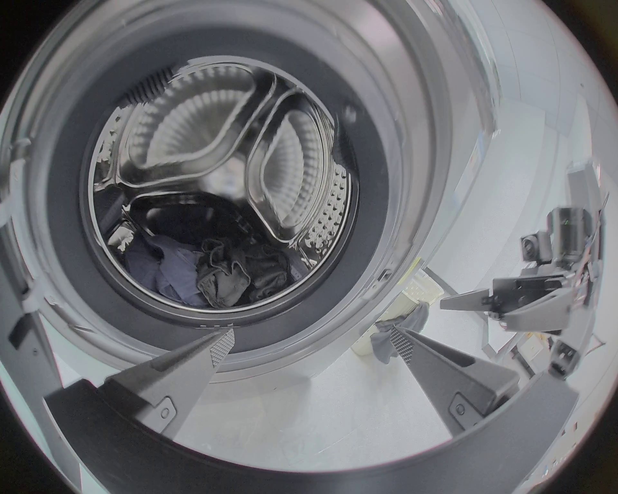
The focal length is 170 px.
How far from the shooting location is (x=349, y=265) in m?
0.205

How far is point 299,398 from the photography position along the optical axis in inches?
15.46

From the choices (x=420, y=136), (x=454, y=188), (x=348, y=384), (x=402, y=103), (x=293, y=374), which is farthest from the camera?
(x=348, y=384)

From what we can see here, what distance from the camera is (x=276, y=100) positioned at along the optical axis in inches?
10.80

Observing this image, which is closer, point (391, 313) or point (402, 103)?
point (402, 103)

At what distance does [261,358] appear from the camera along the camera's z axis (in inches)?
8.45

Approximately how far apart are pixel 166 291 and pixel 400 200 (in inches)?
12.42

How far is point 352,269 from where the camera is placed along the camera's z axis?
0.663 ft

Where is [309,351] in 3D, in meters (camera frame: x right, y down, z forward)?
(0.001, 0.184, 0.264)

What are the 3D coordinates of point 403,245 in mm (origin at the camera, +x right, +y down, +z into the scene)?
(122, 0, 199)

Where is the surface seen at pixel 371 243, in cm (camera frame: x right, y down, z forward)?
(6.7, -0.3, 17.5)

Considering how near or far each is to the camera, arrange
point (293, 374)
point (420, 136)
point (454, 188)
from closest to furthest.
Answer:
point (420, 136)
point (454, 188)
point (293, 374)

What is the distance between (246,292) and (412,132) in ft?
1.031

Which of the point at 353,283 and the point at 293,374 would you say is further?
the point at 293,374

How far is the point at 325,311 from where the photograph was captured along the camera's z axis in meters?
0.216

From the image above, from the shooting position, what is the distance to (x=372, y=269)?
7.72 inches

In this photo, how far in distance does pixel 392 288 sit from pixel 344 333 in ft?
0.397

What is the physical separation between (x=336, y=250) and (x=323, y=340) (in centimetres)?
15.8

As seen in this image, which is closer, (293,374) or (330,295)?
(330,295)

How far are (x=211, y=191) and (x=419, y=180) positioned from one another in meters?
0.357

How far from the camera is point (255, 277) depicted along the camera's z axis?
287 millimetres

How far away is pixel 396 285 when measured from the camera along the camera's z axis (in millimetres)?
250

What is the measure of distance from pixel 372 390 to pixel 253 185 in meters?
0.769
